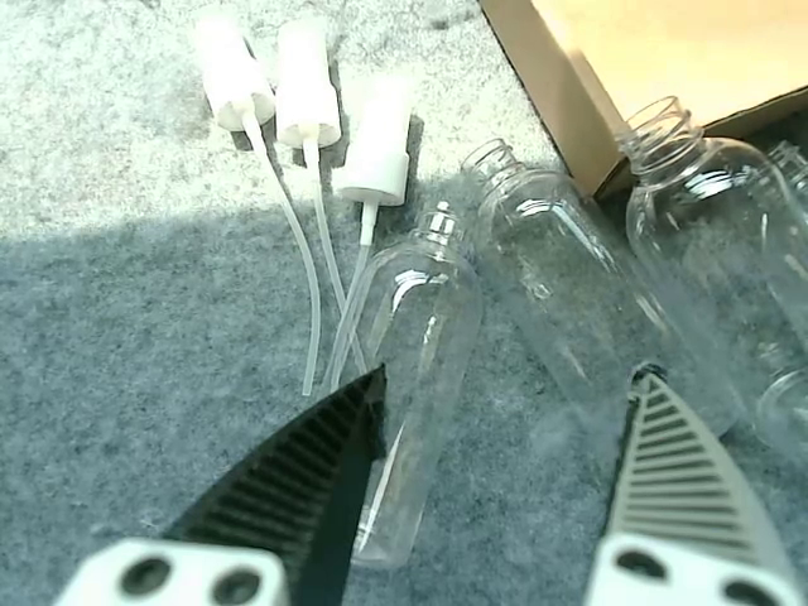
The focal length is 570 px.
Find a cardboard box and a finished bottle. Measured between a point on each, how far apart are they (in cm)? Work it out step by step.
Cardboard box: pixel (610, 57), depth ≈ 21.7 cm
Finished bottle: pixel (559, 265), depth ≈ 20.0 cm
Difference across the image ≈ 8.3 cm
Depth difference = 21.7 - 20.0 = 1.7 cm
Total distance = √(difference across the image² + depth difference²) = √(8.3² + 1.7²) = 8.5 cm
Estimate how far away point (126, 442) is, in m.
0.204
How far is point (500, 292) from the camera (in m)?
0.206
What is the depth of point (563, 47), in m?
0.167
